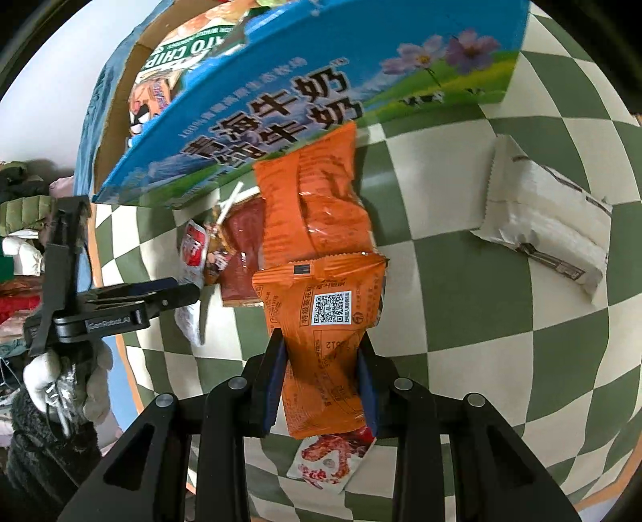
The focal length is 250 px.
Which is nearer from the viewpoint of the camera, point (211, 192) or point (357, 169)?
point (357, 169)

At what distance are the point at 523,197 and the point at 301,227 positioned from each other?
14.2cm

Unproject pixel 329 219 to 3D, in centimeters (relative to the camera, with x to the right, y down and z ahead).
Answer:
(0.6, -3.3, 15.2)

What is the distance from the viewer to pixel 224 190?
213 millimetres

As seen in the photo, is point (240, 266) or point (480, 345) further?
point (240, 266)

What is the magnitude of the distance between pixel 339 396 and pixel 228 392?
5.3 centimetres

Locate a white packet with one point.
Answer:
(550,225)

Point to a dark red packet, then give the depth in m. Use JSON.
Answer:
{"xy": [245, 257], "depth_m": 0.200}

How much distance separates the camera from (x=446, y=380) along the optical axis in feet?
0.465

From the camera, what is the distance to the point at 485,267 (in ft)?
0.432

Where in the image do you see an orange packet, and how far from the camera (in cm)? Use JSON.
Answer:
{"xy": [325, 333], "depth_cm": 9.9}

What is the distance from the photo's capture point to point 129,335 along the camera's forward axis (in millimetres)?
314

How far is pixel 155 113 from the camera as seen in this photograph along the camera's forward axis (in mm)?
133

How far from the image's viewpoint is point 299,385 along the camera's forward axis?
0.353 ft

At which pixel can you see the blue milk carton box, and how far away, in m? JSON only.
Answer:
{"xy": [281, 80], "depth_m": 0.100}

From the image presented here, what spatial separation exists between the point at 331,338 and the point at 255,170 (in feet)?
0.472

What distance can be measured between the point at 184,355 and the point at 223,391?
23.1cm

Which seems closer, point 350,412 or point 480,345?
point 350,412

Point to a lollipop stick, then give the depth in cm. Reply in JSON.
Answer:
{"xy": [232, 200], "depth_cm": 20.9}

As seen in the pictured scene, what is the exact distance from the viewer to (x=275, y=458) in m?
0.205

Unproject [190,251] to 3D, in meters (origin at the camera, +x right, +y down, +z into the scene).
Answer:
(-0.133, -0.022, 0.232)

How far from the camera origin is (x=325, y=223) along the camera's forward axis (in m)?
0.153
